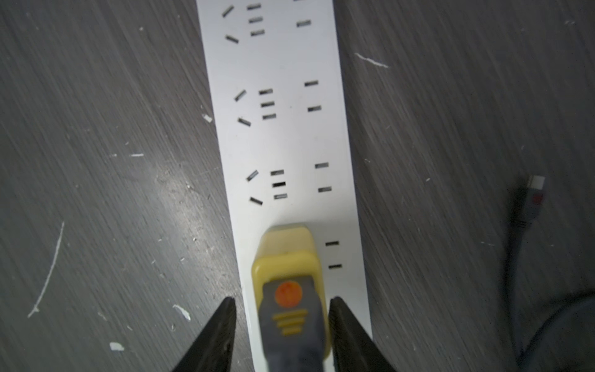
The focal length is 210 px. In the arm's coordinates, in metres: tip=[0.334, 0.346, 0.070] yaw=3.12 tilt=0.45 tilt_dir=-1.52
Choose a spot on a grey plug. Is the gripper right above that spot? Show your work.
Grey plug: at (291, 319)
Spot straight below the gripper: (290, 262)
Offset right in the image ~ 0.002 m
Offset up in the image ~ 0.013 m (measured parallel to the ground, though from here the point appears below the landing spot)
Image right, in the arm's axes = (cos(yaw), sin(yaw)) = (cos(3.12), sin(3.12)) = (-1.000, 0.022)
Image up, in the arm's axes = (-sin(yaw), cos(yaw)) = (-0.022, -1.000)
Move = offset right * image right + offset up * image up = 0.002 * (-1.000, 0.022) + 0.013 * (-0.022, -1.000) = (-0.002, -0.013) m
Target = tip + move = (0.334, 0.346) + (-0.002, -0.013) = (0.332, 0.333) m
Length of the move = sqrt((-0.002)**2 + (-0.013)**2) = 0.013 m
Lined up (within 0.02 m)? 0.013 < 0.02, so yes
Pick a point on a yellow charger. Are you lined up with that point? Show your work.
Yellow charger: at (286, 254)
Spot straight below the gripper: (290, 262)
Offset right in the image ~ -0.001 m
Offset up in the image ~ 0.028 m
Image right, in the arm's axes = (cos(yaw), sin(yaw)) = (cos(3.12), sin(3.12)) = (-1.000, 0.022)
Image up, in the arm's axes = (-sin(yaw), cos(yaw)) = (-0.022, -1.000)
Move = offset right * image right + offset up * image up = -0.001 * (-1.000, 0.022) + 0.028 * (-0.022, -1.000) = (0.000, -0.028) m
Target = tip + move = (0.334, 0.346) + (0.000, -0.028) = (0.334, 0.318) m
Length of the move = sqrt(0.000**2 + (-0.028)**2) = 0.028 m
Lined up (within 0.02 m)? 0.028 >= 0.02, so no
